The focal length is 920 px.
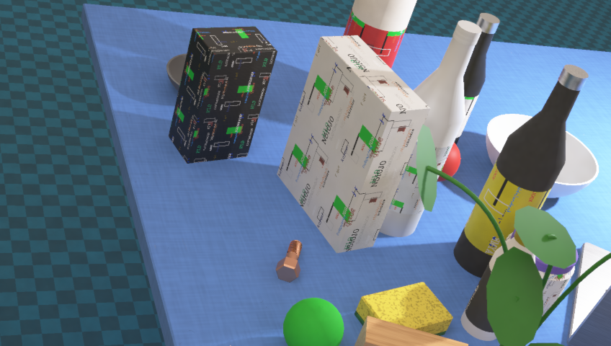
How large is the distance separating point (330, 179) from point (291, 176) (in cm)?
9.2

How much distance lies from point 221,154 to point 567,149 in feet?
1.88

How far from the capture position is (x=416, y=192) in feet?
3.91

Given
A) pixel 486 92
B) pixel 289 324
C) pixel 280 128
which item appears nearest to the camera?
pixel 289 324

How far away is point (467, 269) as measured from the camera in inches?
47.80

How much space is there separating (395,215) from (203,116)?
0.28m

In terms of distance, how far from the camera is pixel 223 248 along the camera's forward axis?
1122 millimetres

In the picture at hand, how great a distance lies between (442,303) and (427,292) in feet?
0.07

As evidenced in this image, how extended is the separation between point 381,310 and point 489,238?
0.20 metres

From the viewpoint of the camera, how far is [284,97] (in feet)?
4.74

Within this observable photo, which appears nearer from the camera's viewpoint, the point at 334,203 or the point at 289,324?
the point at 289,324

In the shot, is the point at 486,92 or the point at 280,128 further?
the point at 486,92

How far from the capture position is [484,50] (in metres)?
1.33

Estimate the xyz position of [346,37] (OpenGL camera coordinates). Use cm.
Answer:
(5.1, 17.2, -116.7)

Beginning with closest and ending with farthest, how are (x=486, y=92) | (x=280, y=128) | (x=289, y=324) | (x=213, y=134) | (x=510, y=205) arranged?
(x=289, y=324) < (x=510, y=205) < (x=213, y=134) < (x=280, y=128) < (x=486, y=92)

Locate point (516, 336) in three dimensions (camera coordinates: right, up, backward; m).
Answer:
(0.167, -0.129, -0.730)

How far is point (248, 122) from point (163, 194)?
15.9cm

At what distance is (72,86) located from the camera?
243.3 centimetres

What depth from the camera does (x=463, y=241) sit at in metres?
1.21

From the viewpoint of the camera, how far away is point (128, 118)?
1285mm

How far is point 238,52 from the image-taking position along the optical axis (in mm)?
1160

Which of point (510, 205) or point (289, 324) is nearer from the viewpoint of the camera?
point (289, 324)

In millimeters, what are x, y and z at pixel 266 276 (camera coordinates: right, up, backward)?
(-46, -124, -1102)
